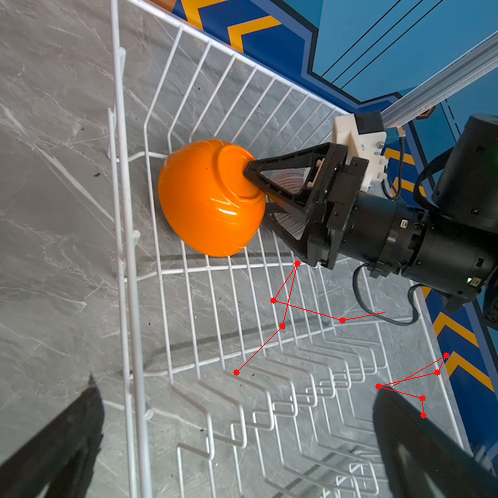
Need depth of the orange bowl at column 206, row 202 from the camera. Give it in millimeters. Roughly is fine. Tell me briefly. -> The depth is 241 millimetres.
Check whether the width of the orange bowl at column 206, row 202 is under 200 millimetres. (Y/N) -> Y
